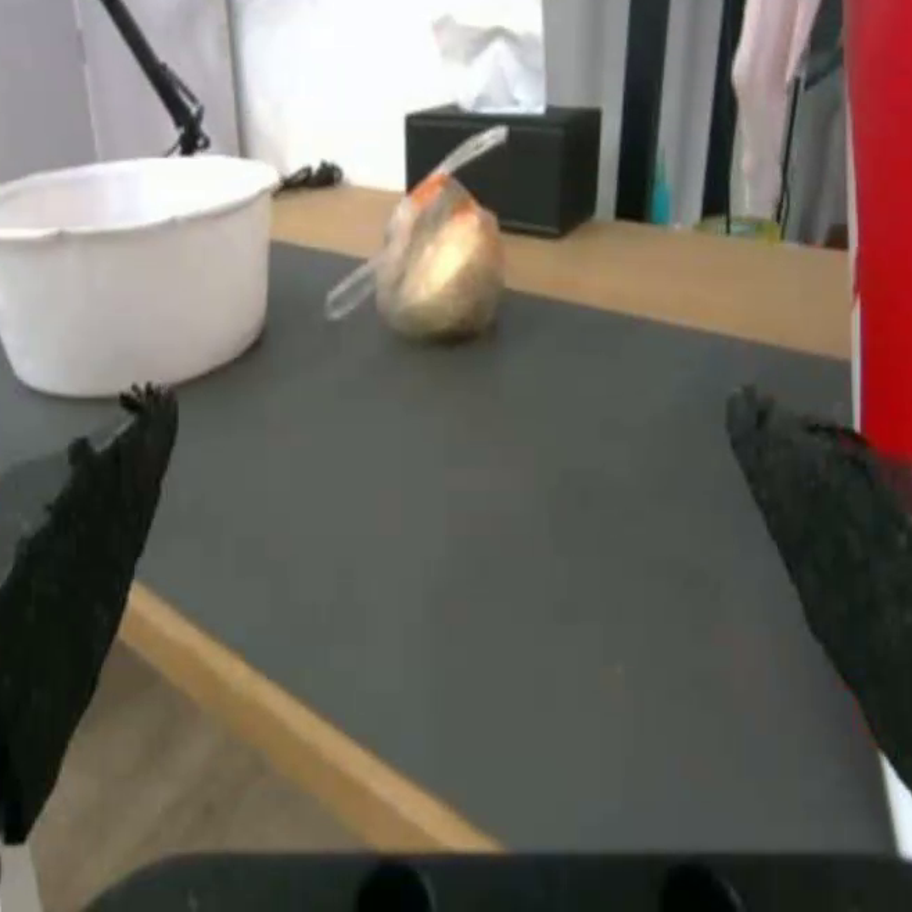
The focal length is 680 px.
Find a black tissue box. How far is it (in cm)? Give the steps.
Pixel: (519, 167)
Edges: (405, 171), (598, 171)
Size in pixels = 598 - 405 = 193 px
Real size: about 22.8 cm
Depth = focal length * real size / size in pixels = 680 * 22.8 / 193 = 80.3 cm
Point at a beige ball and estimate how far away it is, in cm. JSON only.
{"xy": [440, 266], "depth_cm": 50.5}
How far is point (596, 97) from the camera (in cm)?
98.2
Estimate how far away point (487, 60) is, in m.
0.801
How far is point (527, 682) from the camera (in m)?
0.281
